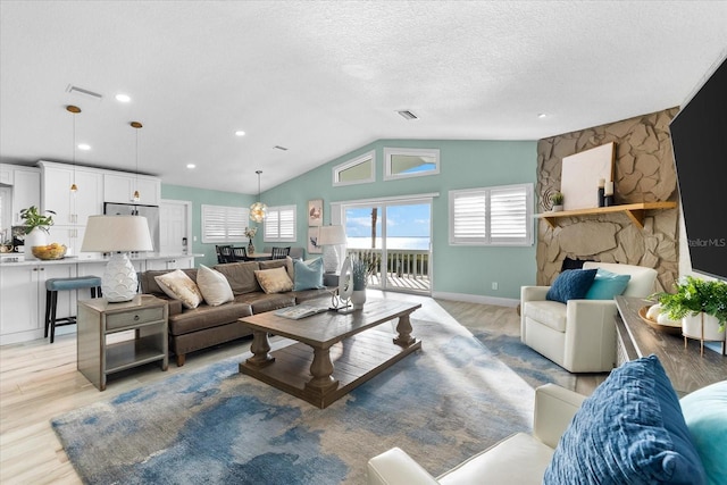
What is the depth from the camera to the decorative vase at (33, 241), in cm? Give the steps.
Edges: (35, 227), (35, 258)
Real size across the view ≈ 33.9 cm
Size in pixels = 258 − 227 = 31 px
Focal length ≈ 340 px
Distance = focal length × real size ÷ size in pixels = 340 × 33.9 ÷ 31 = 371.8 cm
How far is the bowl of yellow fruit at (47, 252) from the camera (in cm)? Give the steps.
Edges: (32, 253), (67, 249)
Real size across the view ≈ 39.0 cm
Size in pixels = √((67 − 32)² + (253 − 249)²) = 35 px
Distance = focal length × real size ÷ size in pixels = 340 × 39.0 ÷ 35 = 378.9 cm
